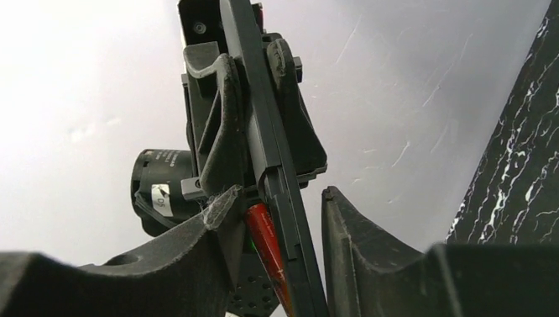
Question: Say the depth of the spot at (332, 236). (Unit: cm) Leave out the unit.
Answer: 9.7

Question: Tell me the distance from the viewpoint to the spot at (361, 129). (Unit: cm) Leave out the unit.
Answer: 68.0

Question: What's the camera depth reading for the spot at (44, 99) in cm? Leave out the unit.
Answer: 65.8

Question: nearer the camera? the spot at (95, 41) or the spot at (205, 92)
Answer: spot at (205, 92)

